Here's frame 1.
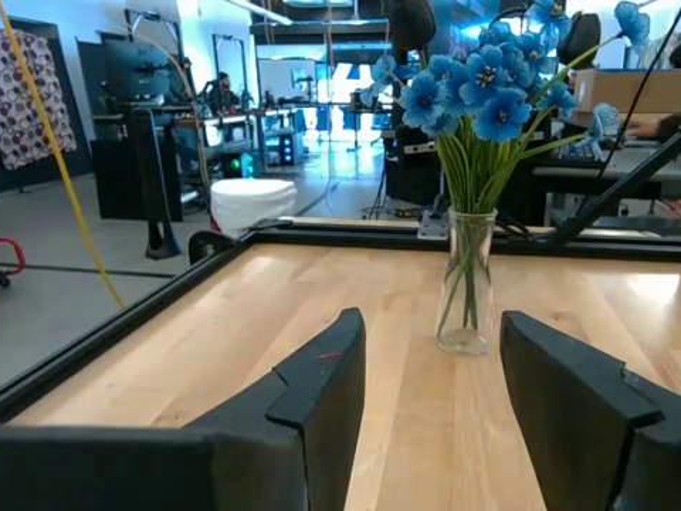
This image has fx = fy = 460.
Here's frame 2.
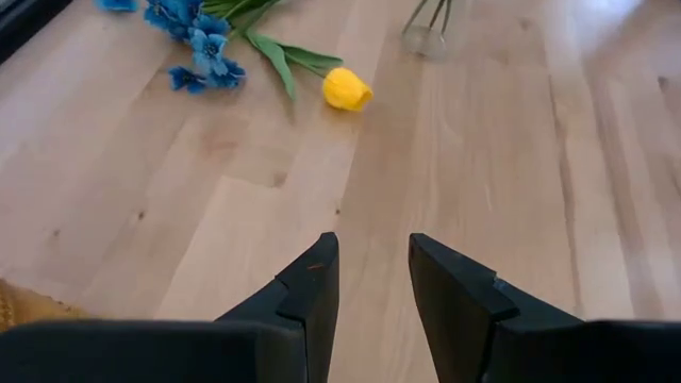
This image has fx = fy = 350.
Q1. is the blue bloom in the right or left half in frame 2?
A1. left

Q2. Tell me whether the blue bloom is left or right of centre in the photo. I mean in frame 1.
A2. right

